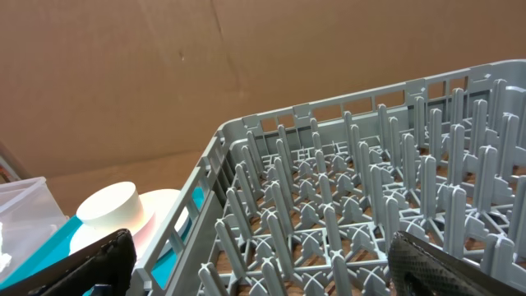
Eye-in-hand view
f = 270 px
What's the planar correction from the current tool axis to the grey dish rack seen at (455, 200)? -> You'd move 6.4 inches right and 2.4 inches down.
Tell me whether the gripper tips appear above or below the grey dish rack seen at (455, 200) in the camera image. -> In the camera image, the gripper tips are below the grey dish rack seen at (455, 200).
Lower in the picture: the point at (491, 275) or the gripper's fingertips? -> In the picture, the point at (491, 275) appears lower than the gripper's fingertips.
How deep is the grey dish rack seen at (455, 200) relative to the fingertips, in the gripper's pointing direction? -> About 4.4 inches, forward only.
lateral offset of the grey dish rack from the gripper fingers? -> My estimate is 6.4 inches right.
